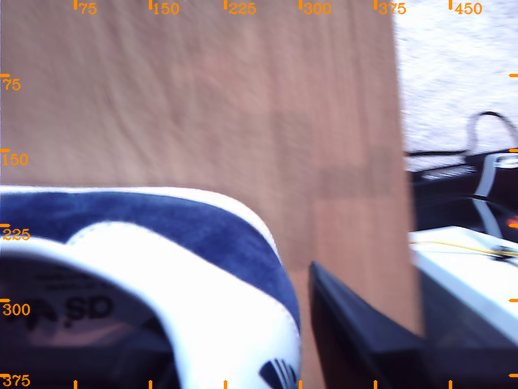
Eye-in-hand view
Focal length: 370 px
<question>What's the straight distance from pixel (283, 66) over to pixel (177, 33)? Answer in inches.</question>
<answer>about 1.7 inches</answer>
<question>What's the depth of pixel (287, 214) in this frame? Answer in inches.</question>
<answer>about 6.2 inches</answer>
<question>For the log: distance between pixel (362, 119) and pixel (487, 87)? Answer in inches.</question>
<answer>about 32.5 inches</answer>
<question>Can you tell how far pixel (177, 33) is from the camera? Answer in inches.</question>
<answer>about 5.7 inches</answer>
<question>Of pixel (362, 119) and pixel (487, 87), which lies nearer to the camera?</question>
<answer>pixel (362, 119)</answer>
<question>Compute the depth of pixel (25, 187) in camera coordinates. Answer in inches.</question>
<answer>about 6.0 inches</answer>
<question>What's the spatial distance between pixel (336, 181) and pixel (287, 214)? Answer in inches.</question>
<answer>about 1.0 inches</answer>
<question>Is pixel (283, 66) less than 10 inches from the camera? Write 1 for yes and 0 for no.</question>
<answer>1</answer>
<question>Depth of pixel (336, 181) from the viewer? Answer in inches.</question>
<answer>about 6.2 inches</answer>
